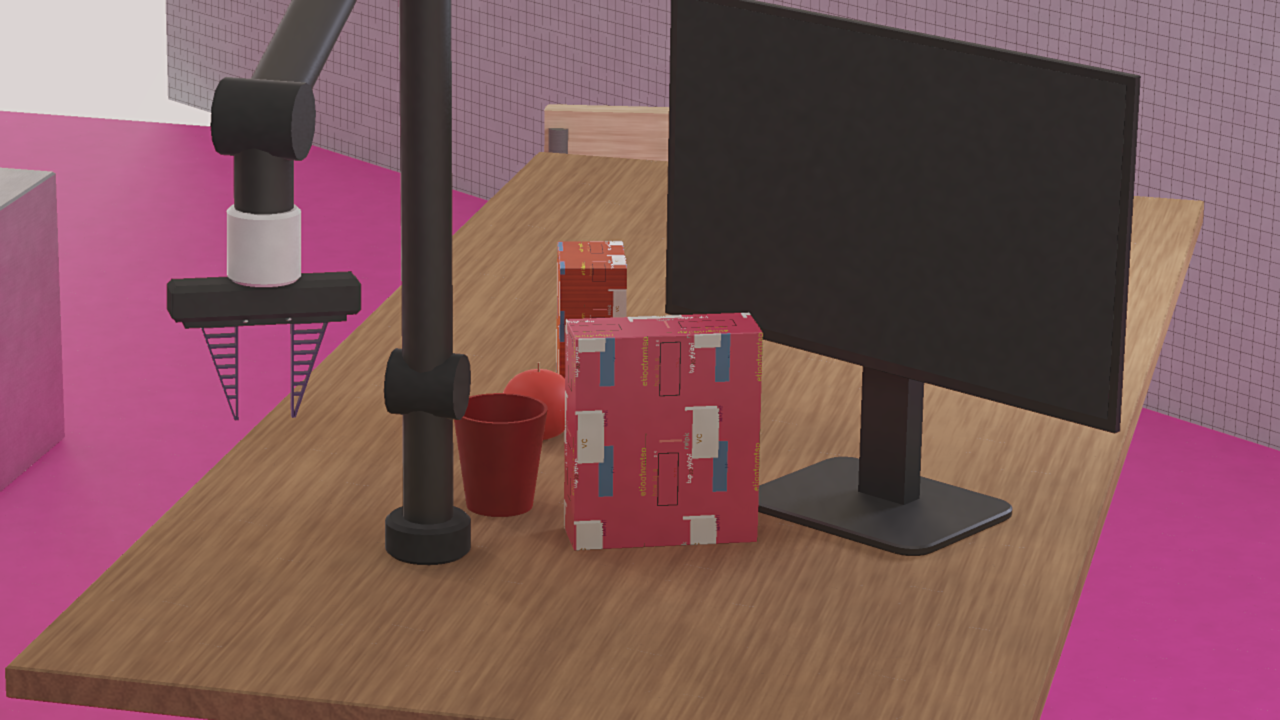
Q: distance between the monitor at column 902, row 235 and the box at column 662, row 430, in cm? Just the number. 29
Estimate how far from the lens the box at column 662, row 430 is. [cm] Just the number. 340
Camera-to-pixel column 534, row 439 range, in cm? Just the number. 349
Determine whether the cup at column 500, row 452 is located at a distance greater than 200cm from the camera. yes
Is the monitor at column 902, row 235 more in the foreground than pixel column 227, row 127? no
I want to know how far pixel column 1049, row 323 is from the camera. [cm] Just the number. 335
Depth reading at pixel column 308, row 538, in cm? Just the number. 345
